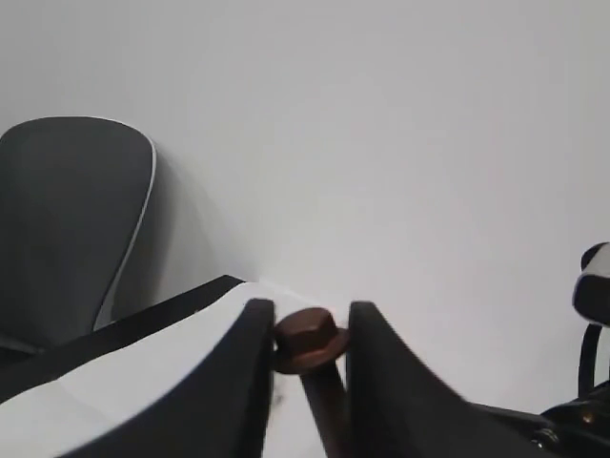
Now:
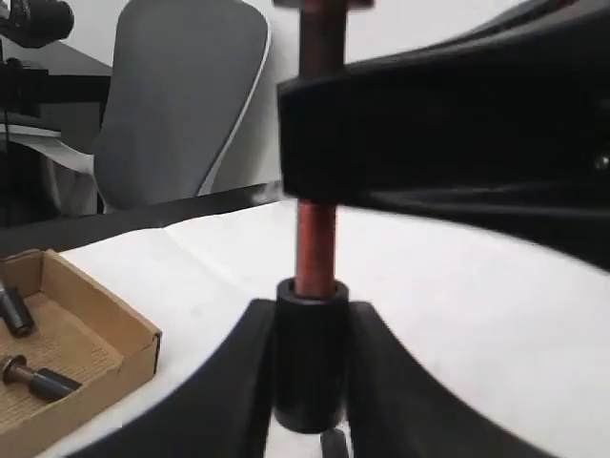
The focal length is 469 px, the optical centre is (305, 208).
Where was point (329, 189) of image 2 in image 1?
moved
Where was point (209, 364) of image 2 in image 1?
on the gripper
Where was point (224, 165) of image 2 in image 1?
[123, 281]
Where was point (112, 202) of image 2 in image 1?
[3, 337]
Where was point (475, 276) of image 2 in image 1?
hidden
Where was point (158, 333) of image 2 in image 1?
out of view
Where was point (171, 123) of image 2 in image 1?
[61, 250]
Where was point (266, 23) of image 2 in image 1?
[149, 149]
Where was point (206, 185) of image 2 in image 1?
[104, 310]
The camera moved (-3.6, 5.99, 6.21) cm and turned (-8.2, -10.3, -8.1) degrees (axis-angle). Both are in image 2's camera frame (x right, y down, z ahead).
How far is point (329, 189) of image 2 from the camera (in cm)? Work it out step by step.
In image 1: it moved, so can't triangulate
Estimated depth ≈ 9.0 cm
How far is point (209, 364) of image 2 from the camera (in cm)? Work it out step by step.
In image 1: it moves with the camera, so can't triangulate
Estimated depth ≈ 8.4 cm
